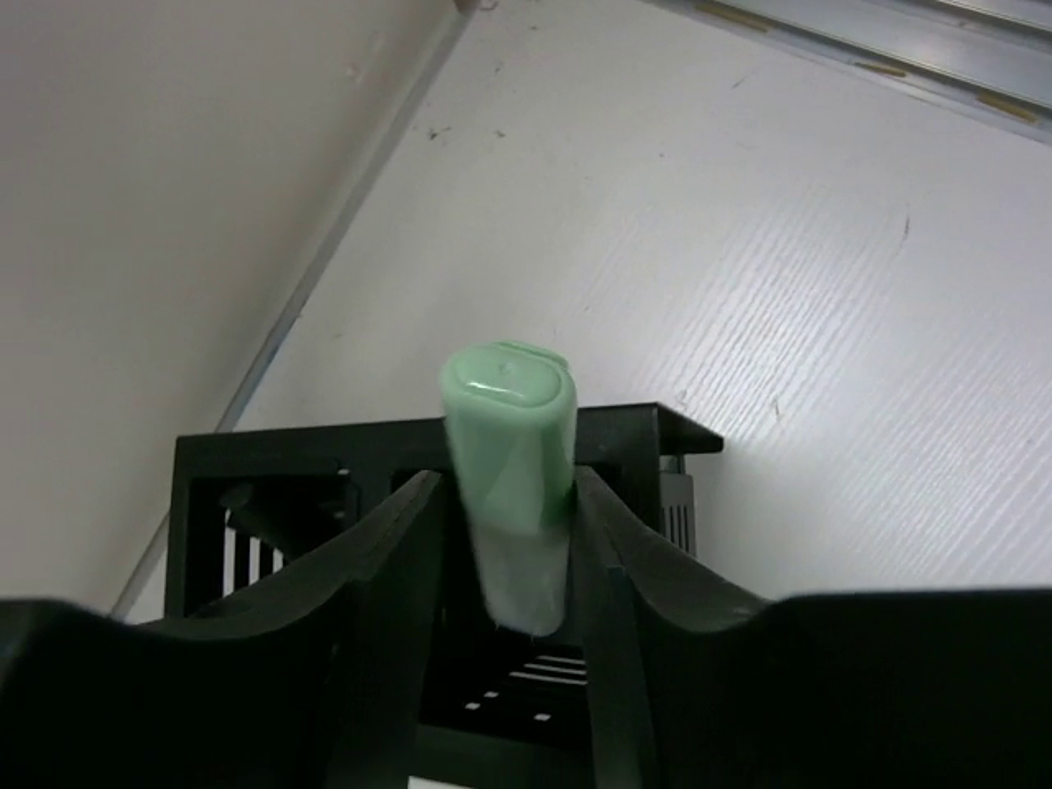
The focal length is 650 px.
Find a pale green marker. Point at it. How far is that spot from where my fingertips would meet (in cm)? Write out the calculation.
Where the fingertips would meet: at (506, 483), depth ≈ 14.9 cm
Pale green marker: at (510, 393), depth ≈ 11.3 cm
Forward = object depth - fingertip depth = 11.3 - 14.9 = -3.6 cm
Right of the fingertips ≈ 0.2 cm
Down from the fingertips ≈ -2.0 cm
Straight-line distance = √(forward² + right² + down²) = √((-3.6)² + 0.2² + (-2.0)²) = 4.1 cm
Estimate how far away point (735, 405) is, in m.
0.29
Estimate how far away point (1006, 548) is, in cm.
24.1
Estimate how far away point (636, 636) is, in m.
0.06
